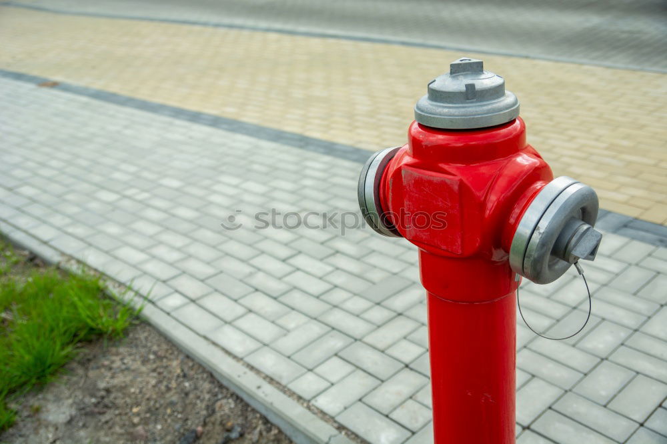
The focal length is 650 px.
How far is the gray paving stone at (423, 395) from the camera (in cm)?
281.2
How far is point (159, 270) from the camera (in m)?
3.97
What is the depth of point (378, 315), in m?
3.41
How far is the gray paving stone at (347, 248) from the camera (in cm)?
414.5
